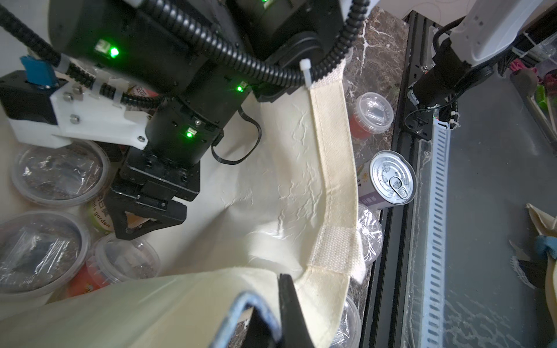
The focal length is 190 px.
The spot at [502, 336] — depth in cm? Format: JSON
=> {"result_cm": 31.6}
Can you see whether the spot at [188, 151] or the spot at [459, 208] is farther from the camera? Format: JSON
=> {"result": "spot at [459, 208]"}
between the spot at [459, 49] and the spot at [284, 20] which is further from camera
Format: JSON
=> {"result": "spot at [459, 49]"}
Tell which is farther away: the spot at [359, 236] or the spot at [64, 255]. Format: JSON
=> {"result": "spot at [64, 255]"}
